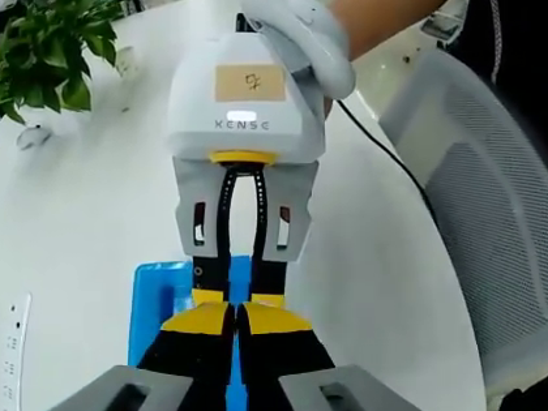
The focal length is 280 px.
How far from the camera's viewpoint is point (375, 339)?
0.250 m

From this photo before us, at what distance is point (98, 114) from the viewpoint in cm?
52.4

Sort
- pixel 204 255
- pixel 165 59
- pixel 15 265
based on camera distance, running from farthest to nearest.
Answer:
pixel 165 59 → pixel 15 265 → pixel 204 255

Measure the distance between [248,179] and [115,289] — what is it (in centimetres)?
23.2

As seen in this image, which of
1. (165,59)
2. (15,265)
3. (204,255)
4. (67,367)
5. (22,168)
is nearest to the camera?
(204,255)

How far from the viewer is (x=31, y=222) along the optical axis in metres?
0.351

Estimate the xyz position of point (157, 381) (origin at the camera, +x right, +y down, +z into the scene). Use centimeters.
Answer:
(-2.6, 4.4, 5.3)

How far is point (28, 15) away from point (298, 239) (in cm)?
62.5

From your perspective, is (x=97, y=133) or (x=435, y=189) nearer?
(x=435, y=189)

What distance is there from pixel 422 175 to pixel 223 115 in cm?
39.1

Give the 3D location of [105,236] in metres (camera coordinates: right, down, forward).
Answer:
(-0.235, 0.049, 0.335)

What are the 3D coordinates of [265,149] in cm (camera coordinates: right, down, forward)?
(-0.3, -2.1, 10.0)

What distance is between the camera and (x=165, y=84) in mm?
564

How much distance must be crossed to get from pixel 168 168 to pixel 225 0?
3.657 ft

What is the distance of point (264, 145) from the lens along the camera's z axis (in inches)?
3.87

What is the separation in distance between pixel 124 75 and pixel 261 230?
2.171 ft

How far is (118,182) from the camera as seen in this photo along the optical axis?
394 millimetres

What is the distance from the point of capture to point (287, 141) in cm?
9.8

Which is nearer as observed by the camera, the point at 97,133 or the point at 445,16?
the point at 97,133

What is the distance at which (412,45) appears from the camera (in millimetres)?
2211

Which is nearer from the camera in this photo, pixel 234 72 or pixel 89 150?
pixel 234 72

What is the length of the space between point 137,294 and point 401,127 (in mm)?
439

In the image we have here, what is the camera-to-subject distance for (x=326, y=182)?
0.370m
